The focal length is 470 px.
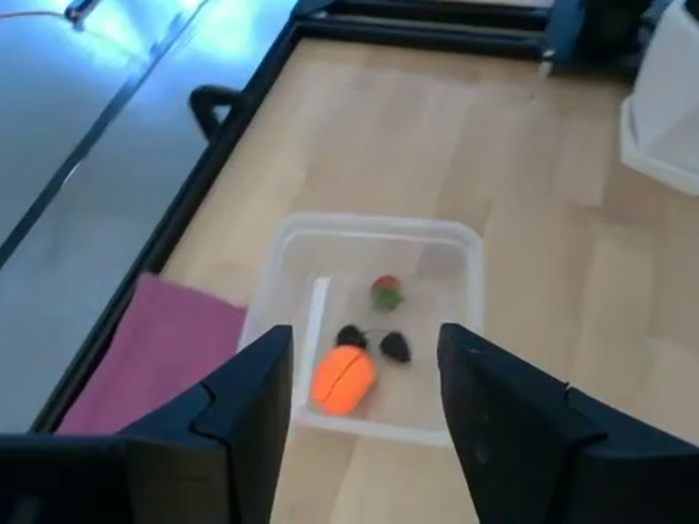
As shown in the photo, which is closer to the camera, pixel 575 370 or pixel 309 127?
pixel 575 370

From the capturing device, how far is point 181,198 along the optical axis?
48.7 centimetres

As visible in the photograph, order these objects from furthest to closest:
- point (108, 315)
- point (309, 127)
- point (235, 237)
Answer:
point (309, 127)
point (235, 237)
point (108, 315)

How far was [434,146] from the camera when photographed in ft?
1.675

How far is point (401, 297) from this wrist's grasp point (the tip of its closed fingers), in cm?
30.9

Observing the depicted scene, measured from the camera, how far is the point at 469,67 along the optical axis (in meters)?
0.568

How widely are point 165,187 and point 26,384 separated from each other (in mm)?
837

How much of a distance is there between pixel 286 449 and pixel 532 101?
438 mm

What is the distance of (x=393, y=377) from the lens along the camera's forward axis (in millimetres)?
386

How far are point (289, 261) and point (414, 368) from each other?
136 mm

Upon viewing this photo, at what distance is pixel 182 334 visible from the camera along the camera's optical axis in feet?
1.340

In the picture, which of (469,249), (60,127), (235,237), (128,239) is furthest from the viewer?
(60,127)

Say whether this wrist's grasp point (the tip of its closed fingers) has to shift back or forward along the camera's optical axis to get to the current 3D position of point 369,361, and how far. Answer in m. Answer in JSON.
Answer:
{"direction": "forward", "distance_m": 0.246}

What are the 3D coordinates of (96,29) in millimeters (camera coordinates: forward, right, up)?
(2414, -1354, 1245)

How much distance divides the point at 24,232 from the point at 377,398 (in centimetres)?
187.5

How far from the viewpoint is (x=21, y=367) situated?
56.05 inches

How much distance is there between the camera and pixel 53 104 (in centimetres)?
213.0

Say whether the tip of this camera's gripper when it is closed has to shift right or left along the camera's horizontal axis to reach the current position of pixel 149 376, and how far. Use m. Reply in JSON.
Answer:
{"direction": "left", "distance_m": 0.175}

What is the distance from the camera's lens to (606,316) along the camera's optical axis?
1.305 ft

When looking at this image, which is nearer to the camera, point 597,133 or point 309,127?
point 597,133

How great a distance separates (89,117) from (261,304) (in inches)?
84.34

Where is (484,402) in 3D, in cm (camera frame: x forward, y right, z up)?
(8.0, 2.2, -2.3)

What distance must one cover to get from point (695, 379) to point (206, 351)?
1.255 feet

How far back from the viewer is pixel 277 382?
82 mm

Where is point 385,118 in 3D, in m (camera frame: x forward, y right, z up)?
(0.540, 0.039, 0.162)

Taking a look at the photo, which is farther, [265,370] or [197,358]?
[197,358]

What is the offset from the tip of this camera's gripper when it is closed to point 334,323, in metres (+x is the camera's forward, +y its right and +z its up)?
(0.305, -0.016, -0.034)
